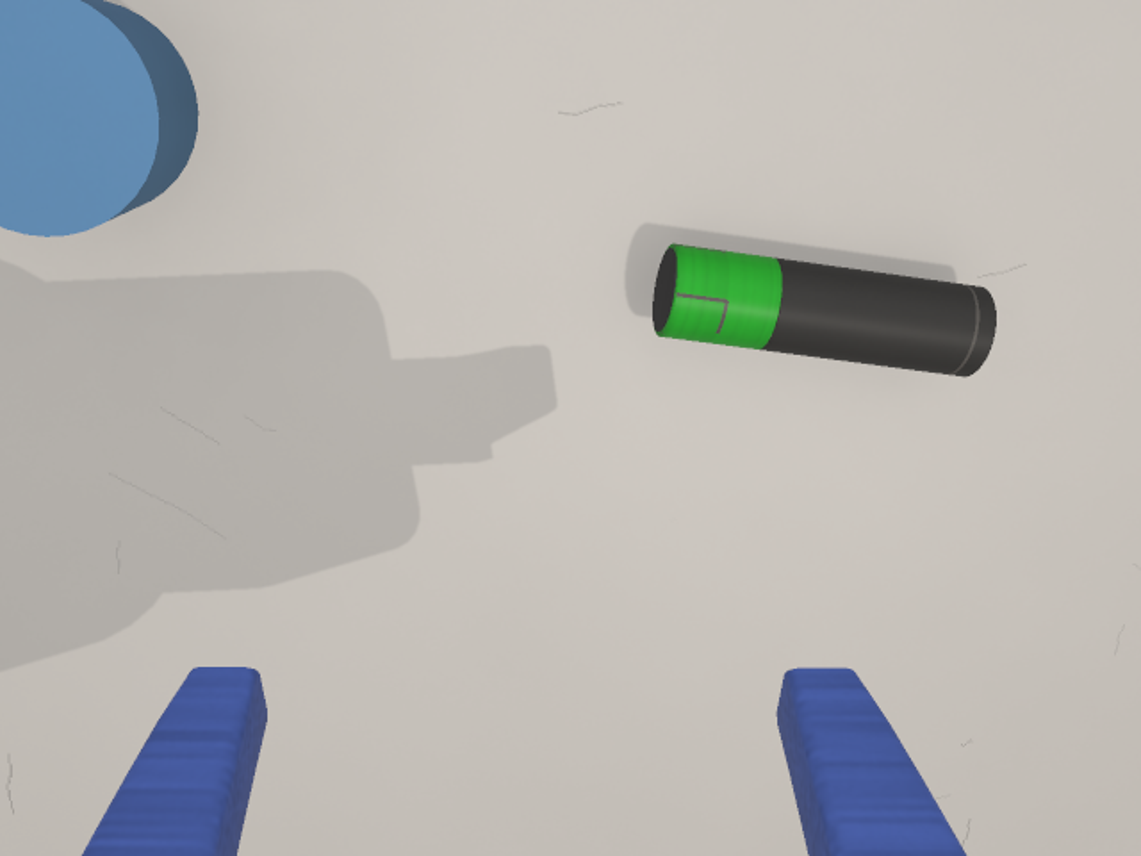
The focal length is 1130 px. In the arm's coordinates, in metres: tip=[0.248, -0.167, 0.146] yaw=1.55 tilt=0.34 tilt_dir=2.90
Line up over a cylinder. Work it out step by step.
Cylinder: at (52, 111)
Spot straight below the gripper: (489, 481)
Offset right in the picture ≈ -0.055 m
Offset up in the picture ≈ 0.061 m
Picture right, in the arm's axes = (cos(yaw), sin(yaw)) = (cos(1.55), sin(1.55)) = (0.021, 1.000)
Picture up, in the arm's axes = (-sin(yaw), cos(yaw)) = (-1.000, 0.021)
Move = offset right · picture right + offset up · picture up = -0.055 · (0.021, 1.000) + 0.061 · (-1.000, 0.021) = (-0.062, -0.054) m
New position = tip + move = (0.248, -0.167) + (-0.062, -0.054) = (0.186, -0.221) m
Distance to move = √((-0.062)² + (-0.054)²) = 0.082 m
Lined up before moving (within 0.02 m)? 0.082 ≥ 0.02, so no
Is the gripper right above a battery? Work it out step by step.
Battery: at (822, 311)
Spot straight below the gripper: (489, 481)
Offset right in the picture ≈ 0.049 m
Offset up in the picture ≈ 0.031 m
Picture right, in the arm's axes = (cos(yaw), sin(yaw)) = (cos(1.55), sin(1.55)) = (0.021, 1.000)
Picture up, in the arm's axes = (-sin(yaw), cos(yaw)) = (-1.000, 0.021)
Move = offset right · picture right + offset up · picture up = 0.049 · (0.021, 1.000) + 0.031 · (-1.000, 0.021) = (-0.030, 0.050) m
New position = tip + move = (0.248, -0.167) + (-0.030, 0.050) = (0.218, -0.117) m
Distance to move = √((-0.030)² + 0.050²) = 0.058 m
Lined up (within 0.02 m)? 0.058 ≥ 0.02, so no
